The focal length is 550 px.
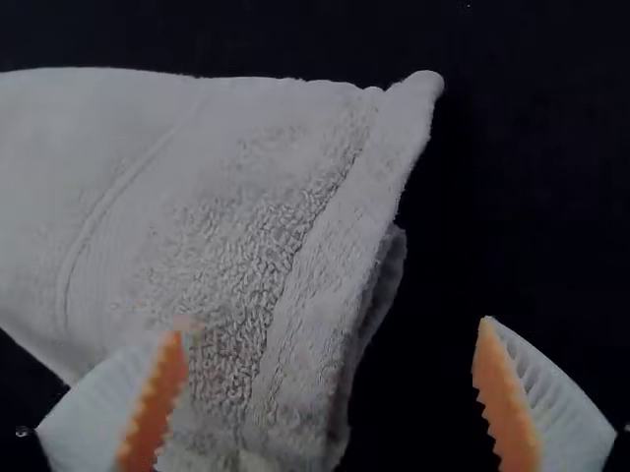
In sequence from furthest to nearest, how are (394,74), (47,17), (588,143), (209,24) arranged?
(47,17) → (209,24) → (394,74) → (588,143)

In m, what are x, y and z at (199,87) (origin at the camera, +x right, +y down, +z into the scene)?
(-0.043, -0.056, 0.178)

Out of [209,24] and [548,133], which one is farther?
[209,24]

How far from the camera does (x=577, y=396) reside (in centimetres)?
9.1

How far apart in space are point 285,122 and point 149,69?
0.108 m

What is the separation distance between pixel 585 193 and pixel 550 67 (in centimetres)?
4.6

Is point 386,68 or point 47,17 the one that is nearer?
point 386,68

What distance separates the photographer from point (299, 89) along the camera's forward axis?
0.525ft

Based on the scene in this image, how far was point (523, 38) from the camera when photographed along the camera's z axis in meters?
0.156

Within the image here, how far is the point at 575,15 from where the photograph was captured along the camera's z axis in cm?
15.2

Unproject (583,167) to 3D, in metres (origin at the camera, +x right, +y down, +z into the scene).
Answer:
(0.074, -0.023, 0.135)

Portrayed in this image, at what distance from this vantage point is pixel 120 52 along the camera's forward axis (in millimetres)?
236

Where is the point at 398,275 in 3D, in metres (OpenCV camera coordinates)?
(0.020, 0.007, 0.141)

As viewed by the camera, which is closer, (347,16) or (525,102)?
(525,102)

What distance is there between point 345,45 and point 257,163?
69 millimetres

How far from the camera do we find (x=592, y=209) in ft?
0.429

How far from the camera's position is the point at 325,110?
14.8 cm

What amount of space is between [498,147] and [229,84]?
9.0cm

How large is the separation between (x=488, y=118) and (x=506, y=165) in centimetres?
1.7

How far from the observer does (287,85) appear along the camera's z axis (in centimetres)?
16.4

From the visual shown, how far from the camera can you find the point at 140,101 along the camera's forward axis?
18.0cm

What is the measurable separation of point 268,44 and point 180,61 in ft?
0.143

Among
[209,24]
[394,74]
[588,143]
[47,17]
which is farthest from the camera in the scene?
[47,17]
